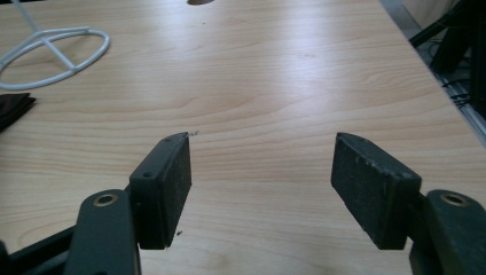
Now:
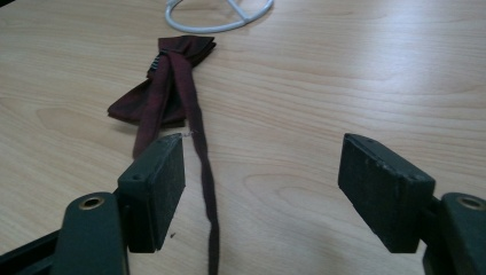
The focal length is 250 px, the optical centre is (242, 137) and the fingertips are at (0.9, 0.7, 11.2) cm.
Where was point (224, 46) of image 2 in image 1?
[46, 99]
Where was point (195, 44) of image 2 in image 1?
[9, 102]
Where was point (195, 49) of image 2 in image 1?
[7, 108]
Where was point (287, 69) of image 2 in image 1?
[100, 112]
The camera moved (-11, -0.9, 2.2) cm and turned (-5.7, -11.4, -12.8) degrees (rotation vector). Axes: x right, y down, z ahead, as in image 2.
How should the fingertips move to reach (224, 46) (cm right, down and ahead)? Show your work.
In image 1: (46, 99)
Lens distortion: small
Corrected for the turn = (46, 99) rotated by (5.7, 11.4, 12.8) degrees = (126, 46)
Disparity in x = 126 - 224 = -98 px
Pixels from centre = 126 - 242 = -116 px
Depth = (focal length * move right - pixels from centre * move ahead) / disparity = (250 * (-11) - (-116) * 2.2) / (-98) = (-2750 - (-255.2)) / (-98) = -2494.8 / (-98) = 25.5 cm
Right of the camera = (x - centre x) * depth / focal length = (224 - 242) * 25.5 / 250 = -1.8 cm
Down from the camera = (y - centre y) * depth / focal length = (46 - 137) * 25.5 / 250 = -9.3 cm
From the fingertips = (right, down, depth) - fingertips = (-1.8, -9.3, 25.5) - (0.9, 0.7, 11.2) = (-2.7, -10.0, 14.3) cm
Would closing now pinch that exact spot? no
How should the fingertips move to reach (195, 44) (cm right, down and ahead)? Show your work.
In image 1: (9, 102)
Lens distortion: small
Corrected for the turn = (9, 102) rotated by (5.7, 11.4, 12.8) degrees = (97, 43)
Disparity in x = 97 - 195 = -98 px
Pixels from centre = 97 - 242 = -145 px
Depth = (focal length * move right - pixels from centre * move ahead) / disparity = (250 * (-11) - (-145) * 2.2) / (-98) = (-2750 - (-319)) / (-98) = -2431 / (-98) = 24.8 cm
Right of the camera = (x - centre x) * depth / focal length = (195 - 242) * 24.8 / 250 = -4.7 cm
Down from the camera = (y - centre y) * depth / focal length = (44 - 137) * 24.8 / 250 = -9.2 cm
From the fingertips = (right, down, depth) - fingertips = (-4.7, -9.2, 24.8) - (0.9, 0.7, 11.2) = (-5.6, -9.9, 13.6) cm
Would closing now pinch that exact spot? no
